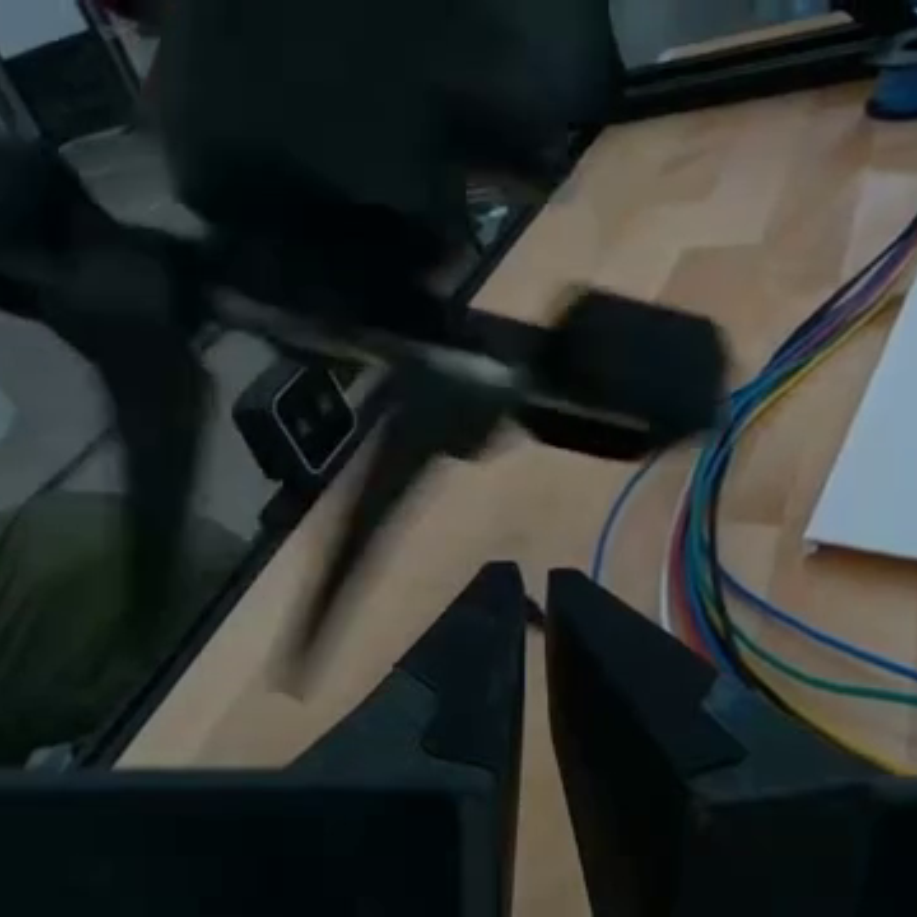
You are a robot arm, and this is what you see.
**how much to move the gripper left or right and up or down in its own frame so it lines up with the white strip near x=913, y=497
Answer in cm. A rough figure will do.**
Move 14 centimeters to the right and 5 centimeters down.

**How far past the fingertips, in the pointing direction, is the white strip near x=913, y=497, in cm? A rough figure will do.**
It's 15 centimeters.

